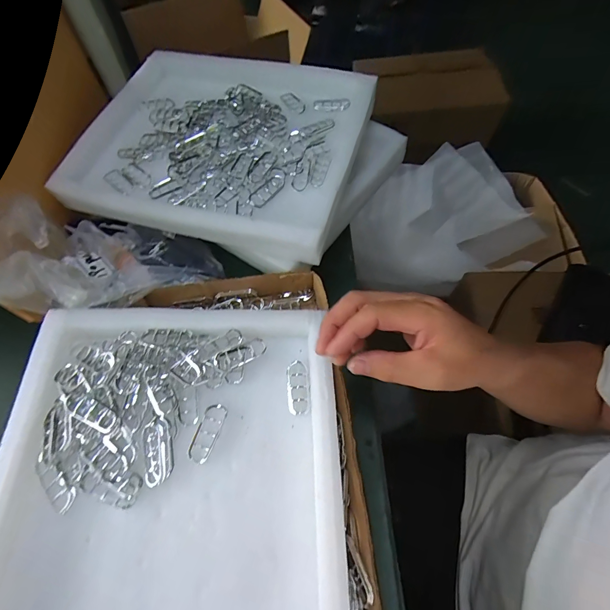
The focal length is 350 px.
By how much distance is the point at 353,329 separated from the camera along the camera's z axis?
0.866 ft

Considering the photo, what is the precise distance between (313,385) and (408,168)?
838 millimetres

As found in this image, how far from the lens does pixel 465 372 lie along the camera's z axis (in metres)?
0.268

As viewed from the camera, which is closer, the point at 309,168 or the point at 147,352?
the point at 147,352

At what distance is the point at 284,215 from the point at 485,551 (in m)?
0.444

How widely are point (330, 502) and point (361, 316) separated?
151mm

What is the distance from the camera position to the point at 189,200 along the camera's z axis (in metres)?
0.417

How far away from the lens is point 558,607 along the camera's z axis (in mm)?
279

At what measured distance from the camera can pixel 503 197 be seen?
96.1 cm

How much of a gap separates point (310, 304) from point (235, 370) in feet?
0.421

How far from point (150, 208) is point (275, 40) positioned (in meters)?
0.800

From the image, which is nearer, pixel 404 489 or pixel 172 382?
pixel 172 382

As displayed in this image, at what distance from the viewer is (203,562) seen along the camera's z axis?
0.931ft

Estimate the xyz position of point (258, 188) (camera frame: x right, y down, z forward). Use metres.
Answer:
(-0.057, -0.142, 0.424)

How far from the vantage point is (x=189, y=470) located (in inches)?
12.12

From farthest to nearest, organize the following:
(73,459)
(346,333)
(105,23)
(105,23)
(73,459)
(346,333)

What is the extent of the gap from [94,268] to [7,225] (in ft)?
0.289

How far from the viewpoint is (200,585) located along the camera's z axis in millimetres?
277

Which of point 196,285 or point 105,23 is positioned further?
point 105,23

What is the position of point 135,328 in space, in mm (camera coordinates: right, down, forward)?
(-171, 24, 354)

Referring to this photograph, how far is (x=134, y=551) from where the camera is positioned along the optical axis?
0.932 ft

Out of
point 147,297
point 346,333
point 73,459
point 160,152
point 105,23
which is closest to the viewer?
point 346,333

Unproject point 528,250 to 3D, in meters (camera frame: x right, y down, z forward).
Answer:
(0.566, -0.139, 0.887)
